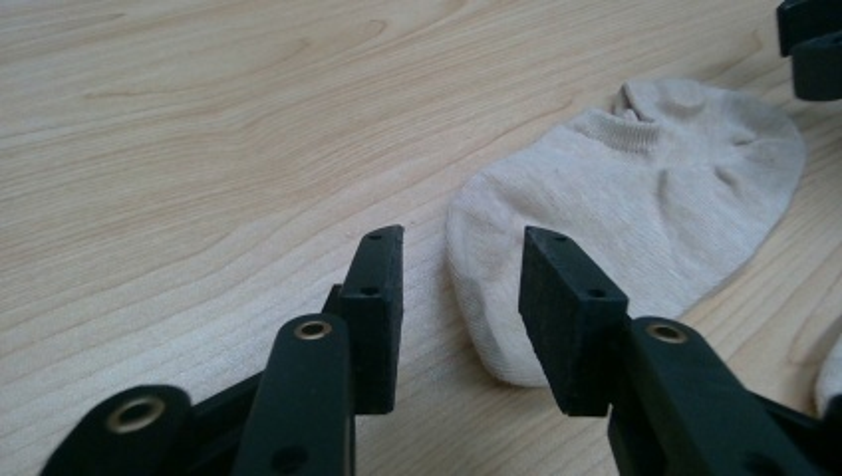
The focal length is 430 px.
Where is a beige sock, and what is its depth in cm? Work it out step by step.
Location: (662, 179)
Edges: (568, 125), (680, 313)
Size in pixels = sqrt((680 - 568)^2 + (313 - 125)^2) = 219 px
Real size: about 8.5 cm
Depth = focal length * real size / size in pixels = 430 * 8.5 / 219 = 16.7 cm
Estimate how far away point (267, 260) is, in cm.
14.7
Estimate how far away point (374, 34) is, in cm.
21.8
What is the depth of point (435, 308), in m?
0.14
